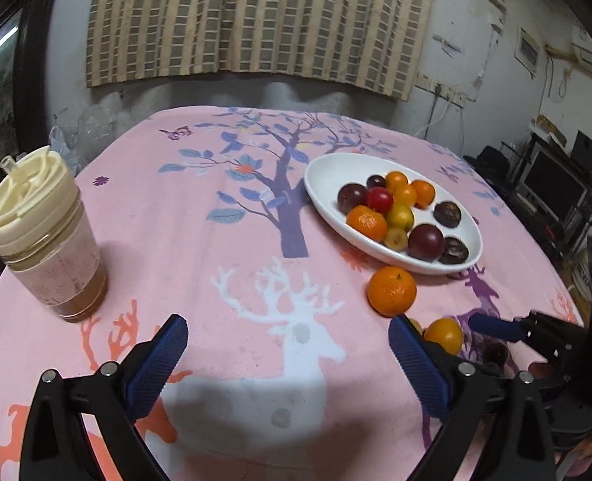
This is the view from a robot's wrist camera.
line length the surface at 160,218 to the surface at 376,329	23.9 cm
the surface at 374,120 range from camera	104.6 cm
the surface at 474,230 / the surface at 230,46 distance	91.9 cm
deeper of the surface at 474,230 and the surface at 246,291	the surface at 474,230
